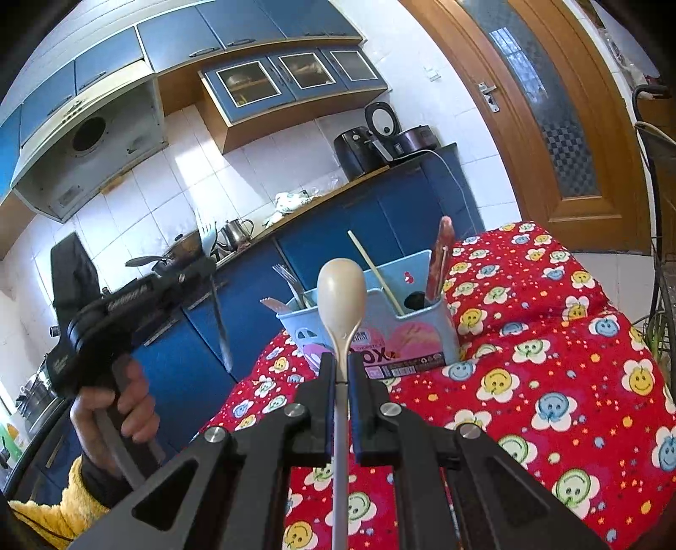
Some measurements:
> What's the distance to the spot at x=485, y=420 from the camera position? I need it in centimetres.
The spot at x=485, y=420 sits about 16.6cm away.
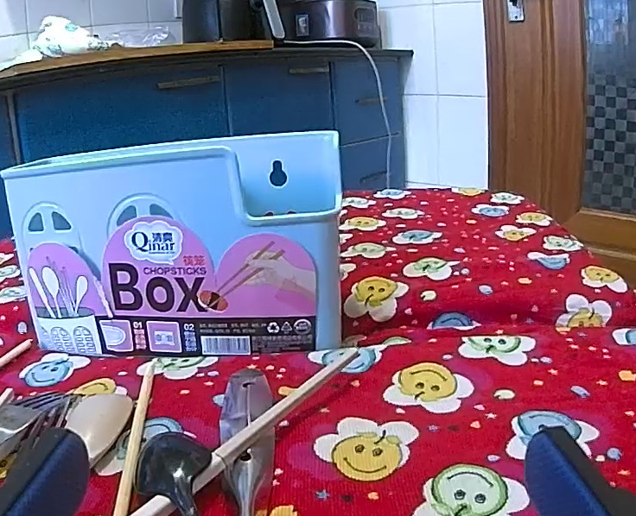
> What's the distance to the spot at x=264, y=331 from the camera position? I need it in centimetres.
The spot at x=264, y=331 sits about 27.5cm away.
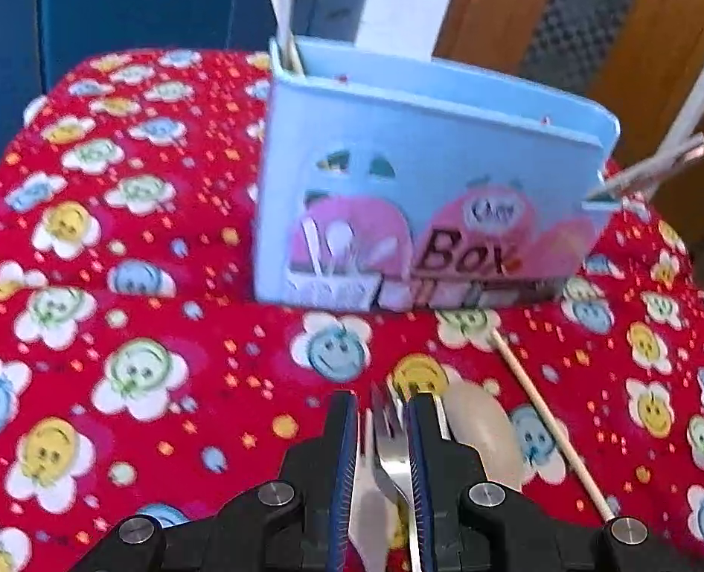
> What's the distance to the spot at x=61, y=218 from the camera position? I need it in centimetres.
The spot at x=61, y=218 sits about 22.5cm away.
